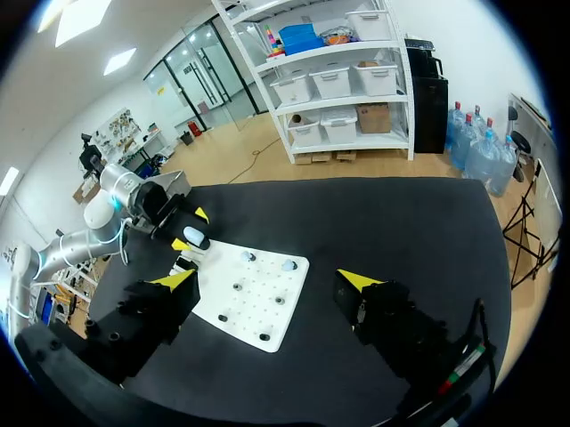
**Question:** Please give distance of point 332,208 from point 261,360.
A) 162 millimetres B) 289 millimetres C) 90 millimetres
**Answer:** B) 289 millimetres

**Question:** Point 244,246 from point 138,120, distance?
A) 8395 millimetres B) 15207 millimetres C) 4634 millimetres D) 27548 millimetres
**Answer:** C) 4634 millimetres

**Question:** In the actual world, point 410,143 is how far from point 205,77?
A) 1922 millimetres B) 984 millimetres C) 504 millimetres D) 3755 millimetres
**Answer:** D) 3755 millimetres

